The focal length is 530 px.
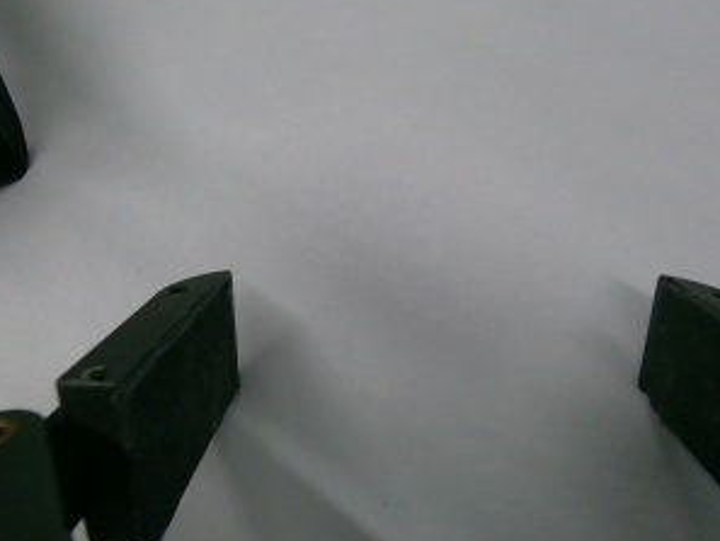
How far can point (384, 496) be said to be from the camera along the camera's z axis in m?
0.095

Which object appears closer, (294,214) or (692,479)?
(692,479)

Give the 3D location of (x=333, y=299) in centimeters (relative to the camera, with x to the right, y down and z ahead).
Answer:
(-0.5, 0.6, 11.2)

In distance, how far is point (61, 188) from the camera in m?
0.128

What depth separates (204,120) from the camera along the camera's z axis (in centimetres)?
13.5

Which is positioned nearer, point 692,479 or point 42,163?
point 692,479

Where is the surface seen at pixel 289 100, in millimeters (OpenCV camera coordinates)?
(-18, -44, 137)

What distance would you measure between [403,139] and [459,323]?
1.93 inches

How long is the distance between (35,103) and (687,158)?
16.7 cm

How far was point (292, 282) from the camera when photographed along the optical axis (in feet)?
0.373

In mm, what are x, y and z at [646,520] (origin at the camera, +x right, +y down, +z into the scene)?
(44, 38, 78)

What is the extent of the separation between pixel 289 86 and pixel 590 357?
0.099m

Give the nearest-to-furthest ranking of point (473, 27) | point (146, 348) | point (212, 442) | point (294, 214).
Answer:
point (146, 348), point (212, 442), point (294, 214), point (473, 27)

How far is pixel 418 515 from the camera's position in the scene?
9.3cm

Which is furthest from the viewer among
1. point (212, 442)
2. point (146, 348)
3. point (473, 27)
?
point (473, 27)

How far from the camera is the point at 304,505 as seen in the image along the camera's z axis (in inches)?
3.72

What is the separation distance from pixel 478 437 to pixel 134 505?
0.199ft

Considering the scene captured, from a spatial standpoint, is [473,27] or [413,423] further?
[473,27]

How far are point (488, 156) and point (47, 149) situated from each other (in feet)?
0.357

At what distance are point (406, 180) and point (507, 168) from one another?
0.025m

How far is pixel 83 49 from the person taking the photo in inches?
5.90

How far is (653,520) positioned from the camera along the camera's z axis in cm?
7.8

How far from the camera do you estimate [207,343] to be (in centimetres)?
7.8
